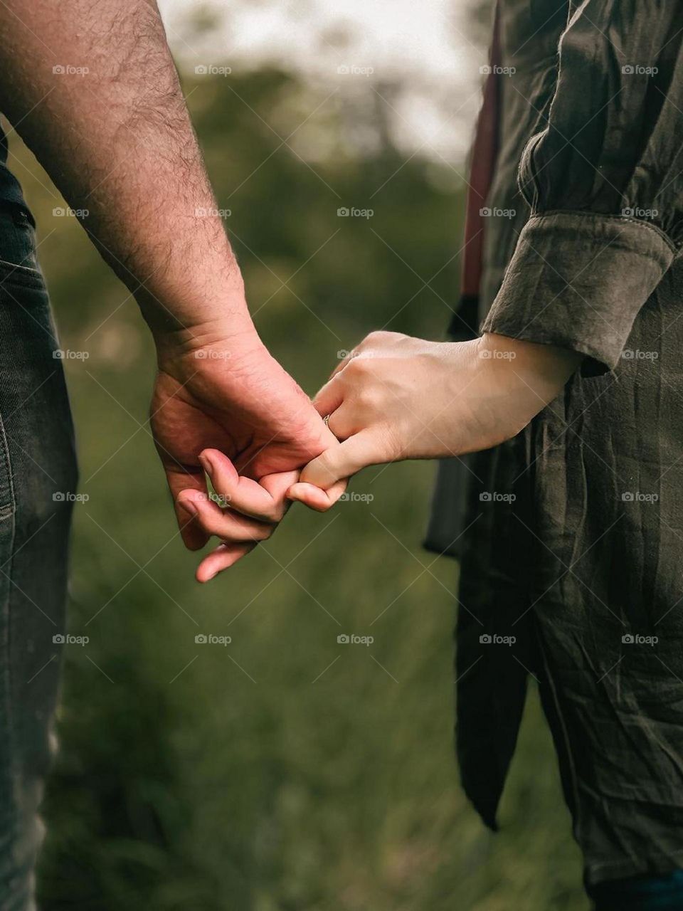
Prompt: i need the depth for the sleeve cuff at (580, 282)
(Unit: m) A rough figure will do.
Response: Relative to the camera, the sleeve cuff at (580, 282) sits at a depth of 0.76 m.

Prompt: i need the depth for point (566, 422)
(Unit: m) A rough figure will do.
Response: Relative to the camera, point (566, 422) sits at a depth of 0.81 m.

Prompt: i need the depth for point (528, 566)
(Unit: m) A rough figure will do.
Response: Relative to the camera, point (528, 566) sits at a depth of 0.84 m.

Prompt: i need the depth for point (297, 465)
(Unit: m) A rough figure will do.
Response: Relative to the camera, point (297, 465) sits at a depth of 0.88 m.

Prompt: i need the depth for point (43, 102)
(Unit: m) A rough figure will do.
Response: Relative to the camera, point (43, 102) sits at a depth of 0.76 m.

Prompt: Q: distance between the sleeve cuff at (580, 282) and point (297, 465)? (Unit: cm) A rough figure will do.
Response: The vector from the sleeve cuff at (580, 282) to point (297, 465) has a length of 24 cm.

